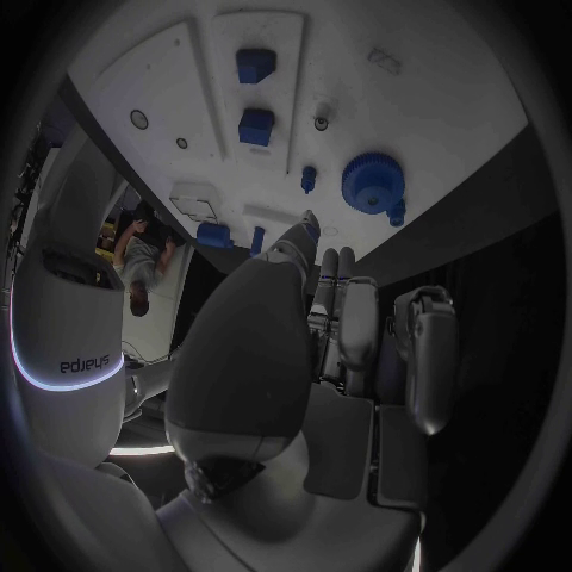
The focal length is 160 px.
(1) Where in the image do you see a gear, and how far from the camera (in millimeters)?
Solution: <373, 182>, 123 mm
